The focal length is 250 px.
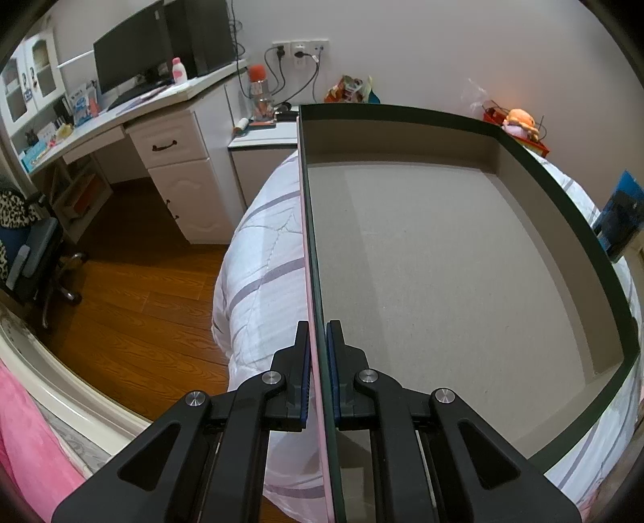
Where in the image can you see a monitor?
[129, 52]

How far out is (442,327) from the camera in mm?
122

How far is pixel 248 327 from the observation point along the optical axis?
0.13 metres

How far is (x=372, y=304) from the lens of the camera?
0.13m

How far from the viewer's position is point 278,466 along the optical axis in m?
0.09

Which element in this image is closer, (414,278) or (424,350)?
(424,350)

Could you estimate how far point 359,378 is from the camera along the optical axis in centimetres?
7.4

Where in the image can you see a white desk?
(121, 121)

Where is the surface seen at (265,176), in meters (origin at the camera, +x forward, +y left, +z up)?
(0.890, 0.190, 0.336)

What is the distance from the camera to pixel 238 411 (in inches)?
2.37

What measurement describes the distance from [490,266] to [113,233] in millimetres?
1716

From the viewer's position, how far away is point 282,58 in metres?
0.77

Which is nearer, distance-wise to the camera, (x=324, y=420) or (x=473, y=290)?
(x=324, y=420)

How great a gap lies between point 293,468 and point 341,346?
7.1 cm

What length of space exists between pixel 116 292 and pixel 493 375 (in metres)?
1.33

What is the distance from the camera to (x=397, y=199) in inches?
7.18

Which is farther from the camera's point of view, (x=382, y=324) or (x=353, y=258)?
(x=353, y=258)

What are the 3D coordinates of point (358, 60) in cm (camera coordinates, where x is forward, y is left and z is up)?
(75.0, -17.5, 83.7)

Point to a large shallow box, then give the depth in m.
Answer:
[443, 262], 0.148 m
